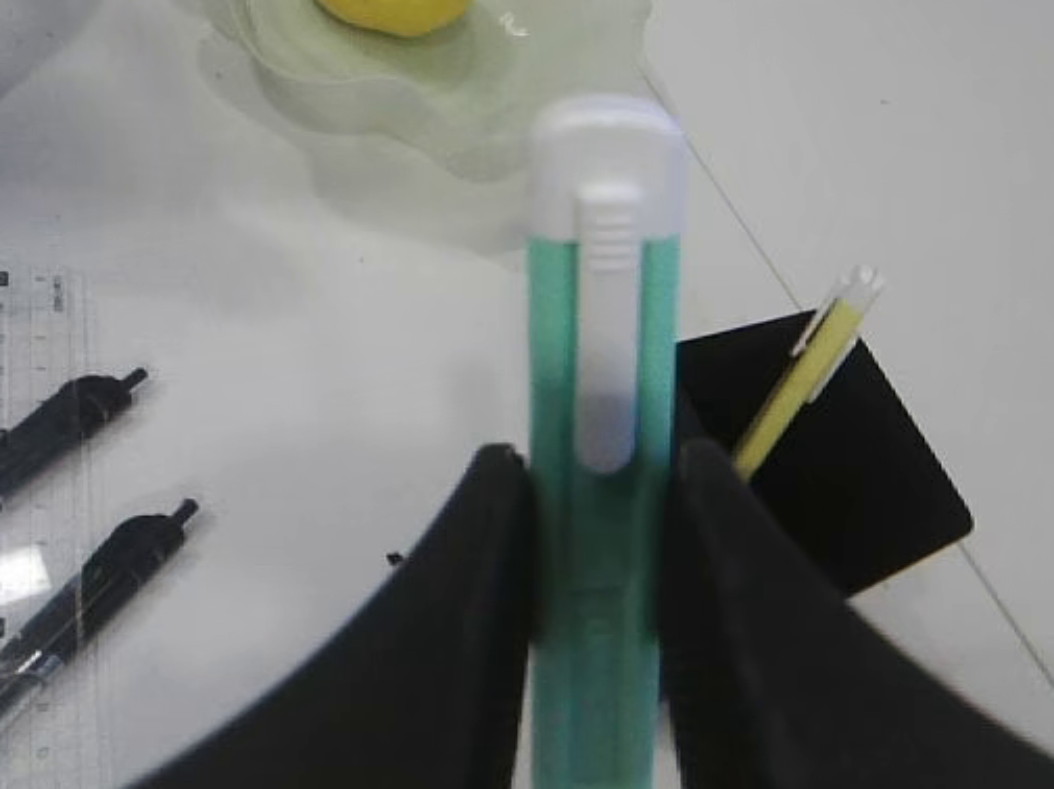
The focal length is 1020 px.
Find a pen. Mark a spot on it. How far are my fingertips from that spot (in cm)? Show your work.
Where the fingertips would meet: pixel (591, 473), depth ≈ 12.1 cm
Pen: pixel (134, 550), depth ≈ 27.5 cm
Ahead = object depth − fingertip depth = 27.5 − 12.1 = 15.4 cm
Right of the fingertips ≈ -12.3 cm
Down from the fingertips ≈ 5.2 cm
Distance = √(ahead² + right² + down²) = √(15.4² + (-12.3)² + 5.2²) = 20.4 cm
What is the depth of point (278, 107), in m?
0.40
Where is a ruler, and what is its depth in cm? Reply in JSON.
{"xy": [15, 550], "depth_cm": 26.7}
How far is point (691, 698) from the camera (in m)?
0.10
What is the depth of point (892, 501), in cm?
29.1
